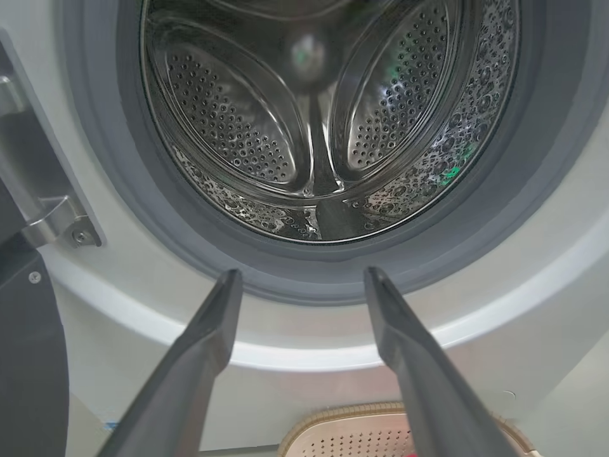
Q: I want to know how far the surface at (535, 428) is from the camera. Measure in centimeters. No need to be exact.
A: 45 cm
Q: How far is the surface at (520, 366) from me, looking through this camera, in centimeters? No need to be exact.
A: 35 cm
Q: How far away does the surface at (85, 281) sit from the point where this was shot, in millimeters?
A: 231 mm
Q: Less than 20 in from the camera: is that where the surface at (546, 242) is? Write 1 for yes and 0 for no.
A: 1
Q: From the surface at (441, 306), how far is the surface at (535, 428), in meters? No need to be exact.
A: 0.34 m
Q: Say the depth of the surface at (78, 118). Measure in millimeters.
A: 168 mm
